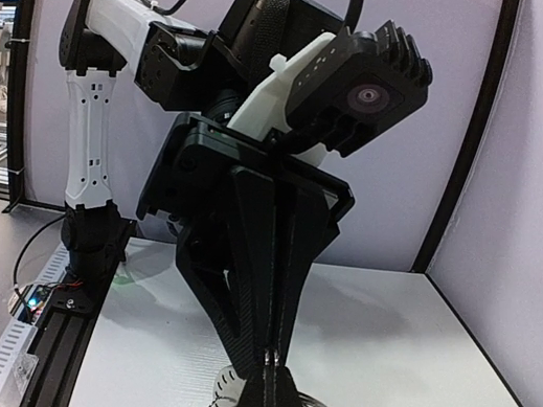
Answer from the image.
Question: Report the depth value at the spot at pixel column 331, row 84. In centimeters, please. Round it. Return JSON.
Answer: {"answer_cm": 12}

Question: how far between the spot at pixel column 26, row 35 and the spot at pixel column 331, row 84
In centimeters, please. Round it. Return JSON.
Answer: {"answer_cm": 73}

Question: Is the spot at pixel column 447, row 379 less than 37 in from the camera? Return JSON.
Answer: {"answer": true}

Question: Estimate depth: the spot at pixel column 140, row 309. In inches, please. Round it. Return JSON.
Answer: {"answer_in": 21}

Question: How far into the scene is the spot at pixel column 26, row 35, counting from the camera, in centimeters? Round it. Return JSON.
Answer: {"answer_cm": 54}

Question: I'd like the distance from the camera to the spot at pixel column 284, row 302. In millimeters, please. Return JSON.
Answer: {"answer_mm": 132}

